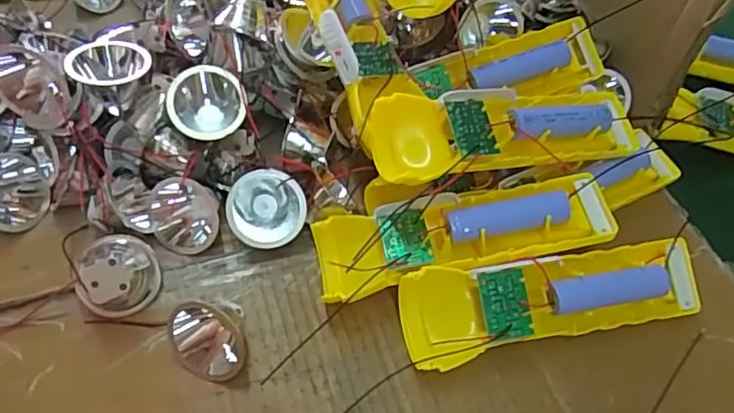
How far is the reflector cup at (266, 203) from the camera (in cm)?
35.4
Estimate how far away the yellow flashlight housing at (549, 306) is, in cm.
32.2
